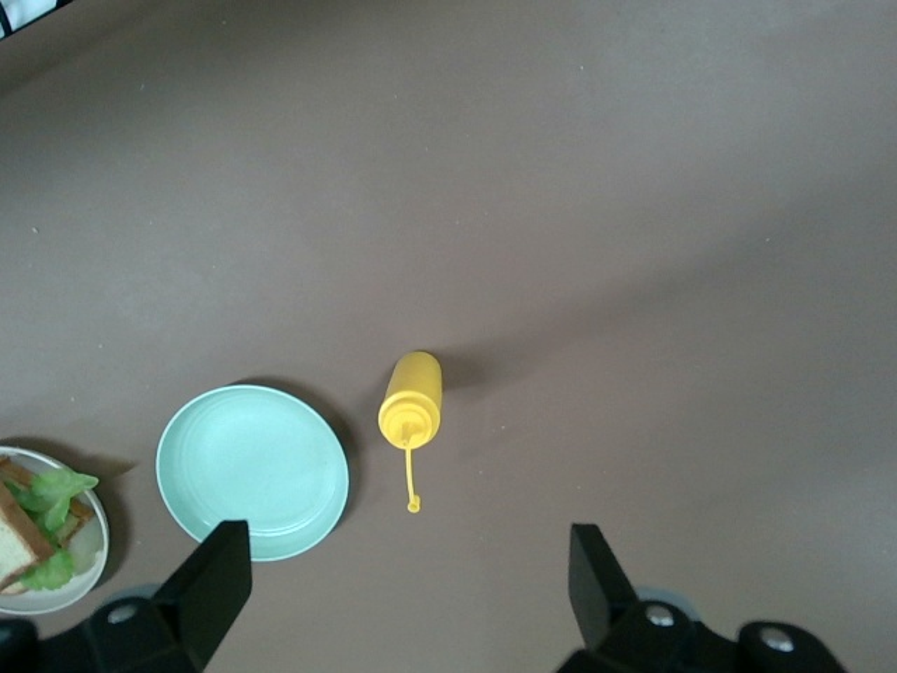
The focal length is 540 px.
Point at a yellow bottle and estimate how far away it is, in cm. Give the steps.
Location: (412, 403)
Edge pixels: (378, 422), (434, 436)
Span in pixels = sqrt((434 - 378)^2 + (436 - 422)^2) = 58 px
True span ≈ 4.3 cm
Depth = focal length * true span / span in pixels = 540 * 4.3 / 58 = 40.0 cm
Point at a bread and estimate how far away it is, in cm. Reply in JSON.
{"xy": [23, 546], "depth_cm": 52.9}
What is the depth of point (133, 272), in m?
0.538
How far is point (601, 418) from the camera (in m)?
0.571
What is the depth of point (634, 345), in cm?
55.4
